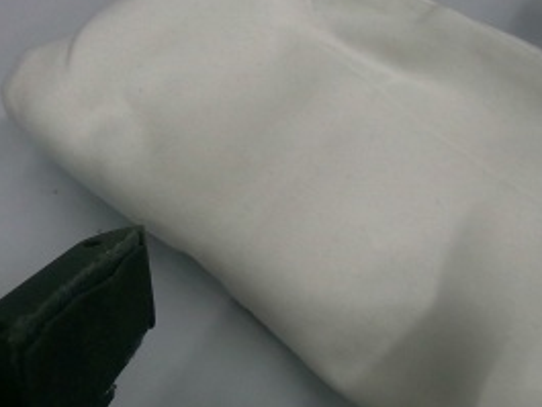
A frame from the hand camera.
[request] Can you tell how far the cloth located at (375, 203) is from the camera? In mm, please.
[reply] 125mm
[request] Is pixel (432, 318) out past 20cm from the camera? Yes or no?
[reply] no
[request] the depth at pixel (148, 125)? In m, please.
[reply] 0.128m
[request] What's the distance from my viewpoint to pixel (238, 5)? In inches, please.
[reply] 6.2in
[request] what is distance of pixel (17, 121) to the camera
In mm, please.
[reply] 131mm
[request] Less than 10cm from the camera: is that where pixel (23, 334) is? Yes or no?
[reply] yes
